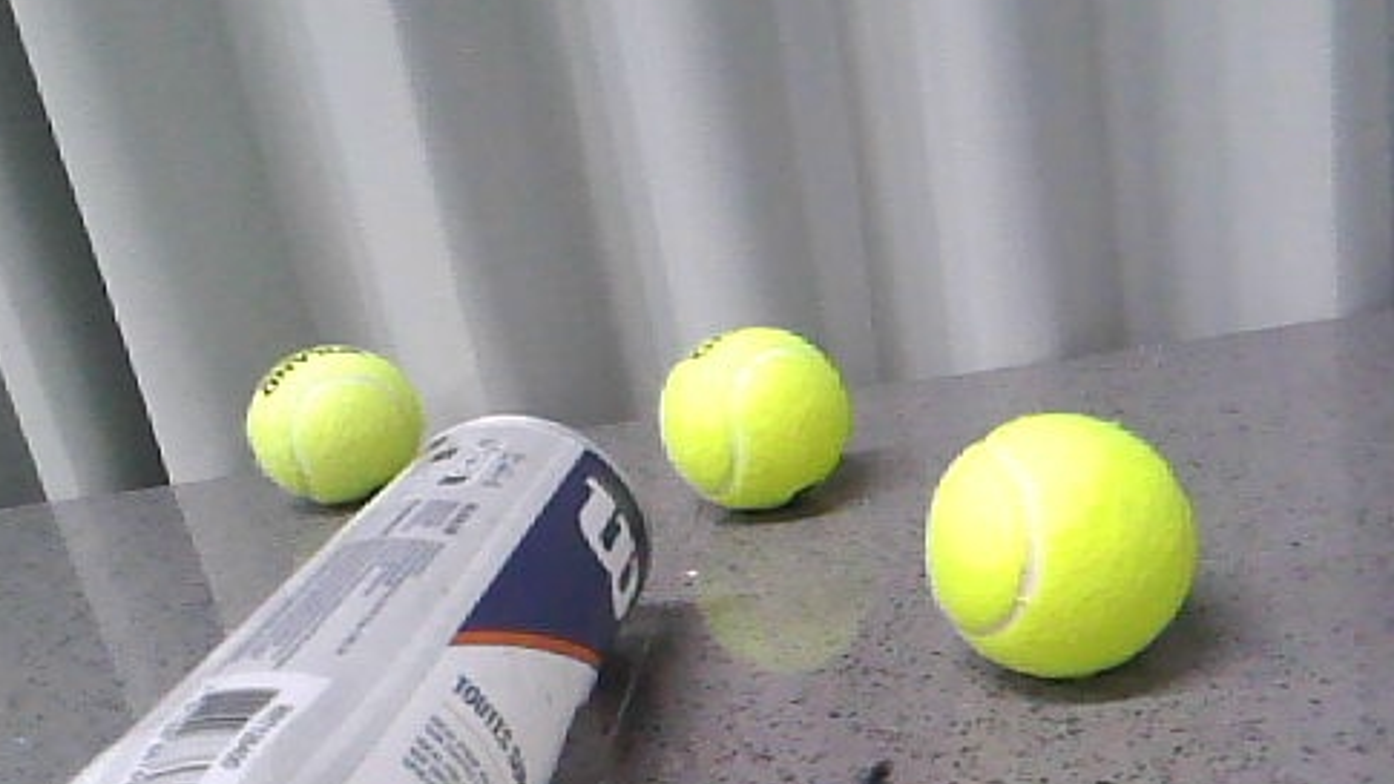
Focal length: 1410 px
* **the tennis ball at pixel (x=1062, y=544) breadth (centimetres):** 6.6
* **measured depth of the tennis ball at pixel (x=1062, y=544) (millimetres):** 331
